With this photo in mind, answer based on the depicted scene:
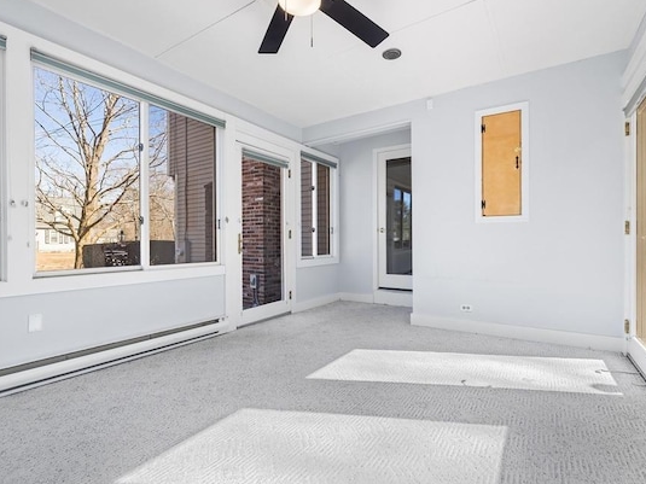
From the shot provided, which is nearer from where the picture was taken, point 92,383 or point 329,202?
point 92,383

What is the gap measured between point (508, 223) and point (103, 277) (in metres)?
3.78

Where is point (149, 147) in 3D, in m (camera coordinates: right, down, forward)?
(-1.61, -0.88, 3.37)

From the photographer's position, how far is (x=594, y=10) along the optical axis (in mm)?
2523

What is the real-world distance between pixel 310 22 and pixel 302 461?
9.55 ft

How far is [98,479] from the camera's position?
152cm

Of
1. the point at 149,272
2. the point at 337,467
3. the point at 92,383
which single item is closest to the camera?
the point at 337,467

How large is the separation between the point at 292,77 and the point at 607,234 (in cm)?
334

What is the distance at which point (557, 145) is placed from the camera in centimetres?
332

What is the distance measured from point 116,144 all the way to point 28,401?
6.69 feet

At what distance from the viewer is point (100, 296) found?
2932 mm

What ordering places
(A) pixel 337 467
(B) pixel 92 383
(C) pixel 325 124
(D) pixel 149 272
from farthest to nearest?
(C) pixel 325 124 → (D) pixel 149 272 → (B) pixel 92 383 → (A) pixel 337 467

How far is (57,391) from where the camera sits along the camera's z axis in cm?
244

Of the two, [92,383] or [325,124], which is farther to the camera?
[325,124]

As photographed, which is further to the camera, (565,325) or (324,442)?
(565,325)

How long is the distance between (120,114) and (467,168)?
135 inches

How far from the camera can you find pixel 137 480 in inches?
59.3

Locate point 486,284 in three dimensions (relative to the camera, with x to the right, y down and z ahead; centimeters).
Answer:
(175, 45, 375)

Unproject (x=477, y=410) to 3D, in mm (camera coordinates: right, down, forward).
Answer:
(910, 991, 2062)

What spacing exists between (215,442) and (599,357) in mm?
3064

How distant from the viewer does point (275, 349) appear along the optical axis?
10.9ft

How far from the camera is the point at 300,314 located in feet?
16.0

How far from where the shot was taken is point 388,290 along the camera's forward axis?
551 centimetres
